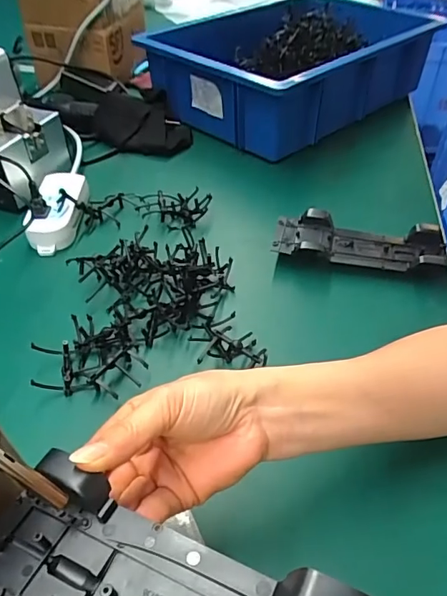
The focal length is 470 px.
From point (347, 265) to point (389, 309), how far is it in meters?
0.066

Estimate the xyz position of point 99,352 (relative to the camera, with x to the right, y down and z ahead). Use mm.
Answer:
(-116, 53, 445)

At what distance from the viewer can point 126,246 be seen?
515 millimetres

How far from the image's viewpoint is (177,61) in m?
0.765

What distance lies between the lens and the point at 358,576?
1.086 feet

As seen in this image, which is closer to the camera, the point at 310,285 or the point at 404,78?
the point at 310,285

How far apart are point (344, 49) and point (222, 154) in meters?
0.289

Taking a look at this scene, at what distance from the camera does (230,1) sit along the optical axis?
173.2 centimetres

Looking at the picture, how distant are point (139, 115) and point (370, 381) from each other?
0.587 m

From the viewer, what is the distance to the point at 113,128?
760 millimetres

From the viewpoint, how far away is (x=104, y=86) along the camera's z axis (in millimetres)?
894

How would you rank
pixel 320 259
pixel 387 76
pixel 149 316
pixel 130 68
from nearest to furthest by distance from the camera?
pixel 149 316
pixel 320 259
pixel 387 76
pixel 130 68

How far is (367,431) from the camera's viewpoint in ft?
0.984

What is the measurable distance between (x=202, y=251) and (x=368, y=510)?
12.21 inches

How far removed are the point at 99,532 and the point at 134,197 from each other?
1.685 feet

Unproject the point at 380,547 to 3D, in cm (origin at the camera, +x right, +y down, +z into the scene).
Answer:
(12.1, 19.2, 33.7)

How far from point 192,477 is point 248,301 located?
0.276 meters

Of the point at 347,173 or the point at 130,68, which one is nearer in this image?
the point at 347,173

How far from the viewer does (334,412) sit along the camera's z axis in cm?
28.6

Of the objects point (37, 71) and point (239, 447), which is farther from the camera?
point (37, 71)

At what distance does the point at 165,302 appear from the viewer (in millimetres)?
493

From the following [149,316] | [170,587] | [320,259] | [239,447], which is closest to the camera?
[170,587]

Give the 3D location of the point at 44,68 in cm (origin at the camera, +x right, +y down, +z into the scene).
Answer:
(-31.0, -39.1, 90.2)
